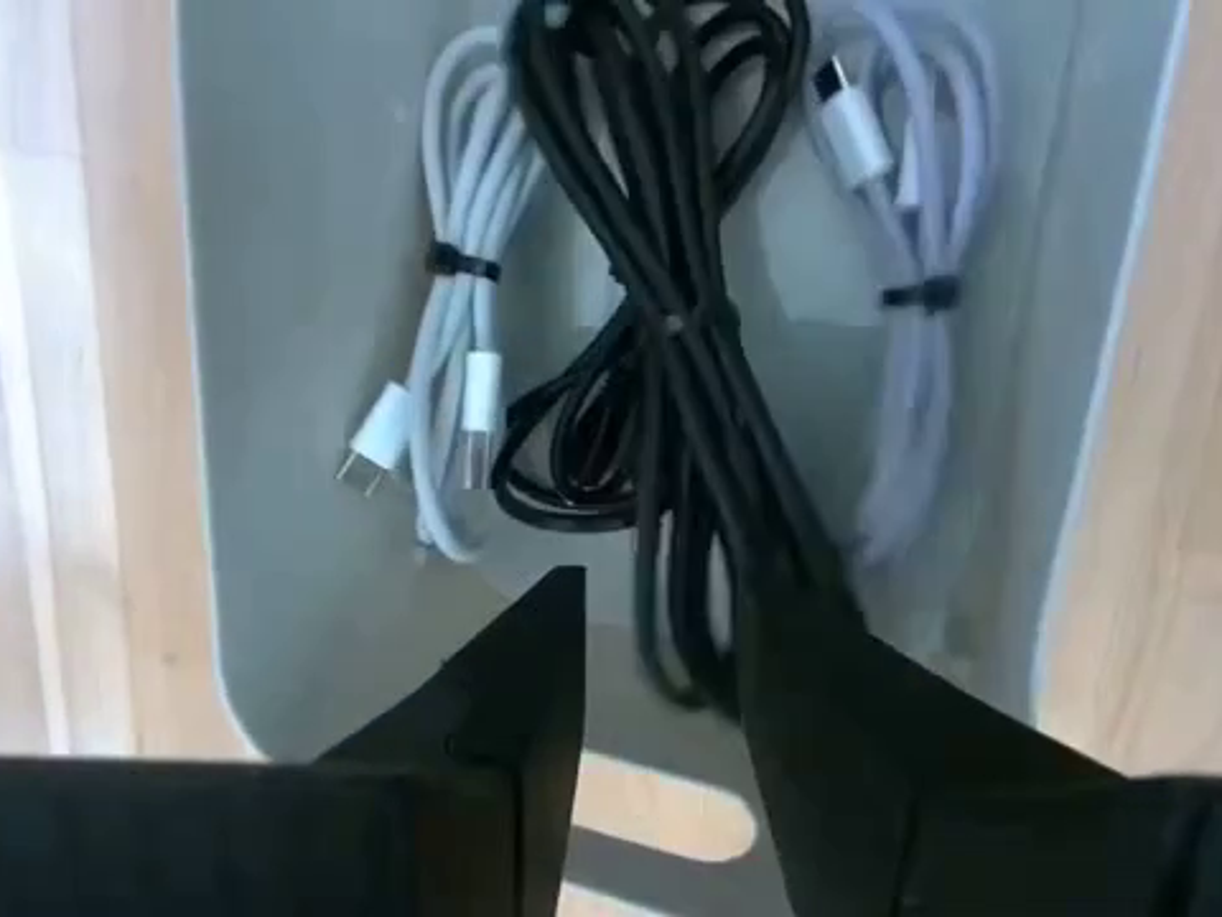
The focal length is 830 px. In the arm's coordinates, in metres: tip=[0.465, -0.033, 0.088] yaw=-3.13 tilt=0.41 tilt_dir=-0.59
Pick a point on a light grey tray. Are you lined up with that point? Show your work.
Light grey tray: pixel (296, 383)
Spot straight below the gripper: (725, 538)
Gap right in the image ≈ -0.079 m
Gap up in the image ≈ 0.028 m
Image right, in the arm's axes = (cos(yaw), sin(yaw)) = (cos(-3.13), sin(-3.13)) = (-1.000, -0.012)
Image up, in the arm's axes = (-sin(yaw), cos(yaw)) = (0.012, -1.000)
Move = gap right × image right + gap up × image up = -0.079 × (-1.000, -0.012) + 0.028 × (0.012, -1.000) = (0.079, -0.027) m
Goal = tip + move = (0.465, -0.033) + (0.079, -0.027) = (0.544, -0.060) m
Length of the move = √(0.079² + (-0.027)²) = 0.083 m
Lined up (within 0.02 m)? 0.083 ≥ 0.02, so no
